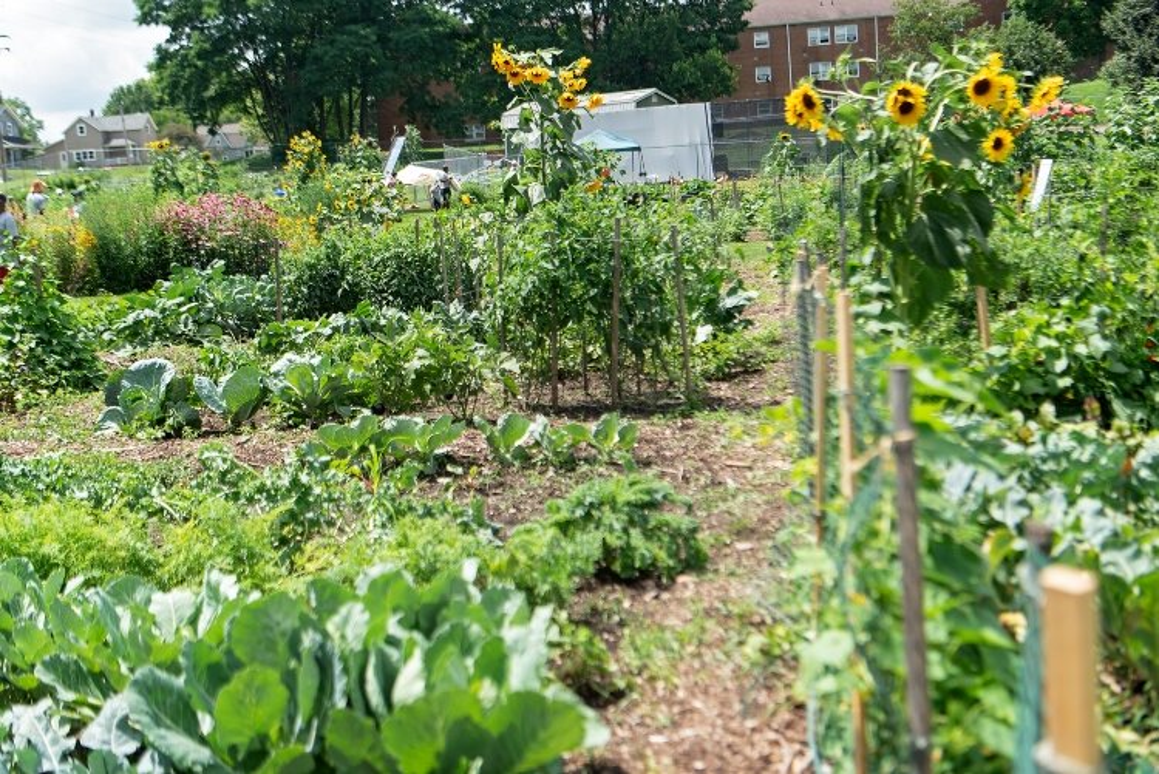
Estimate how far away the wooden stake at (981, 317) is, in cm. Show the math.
Edges: (980, 285), (984, 350)
Real size ≈ 33.4 cm
Size in the image = √((984 − 980)² + (350 − 285)²) = 65 px
Focal length ≈ 1170 px
Distance = focal length × real size ÷ size in the image = 1170 × 33.4 ÷ 65 = 601.2 cm
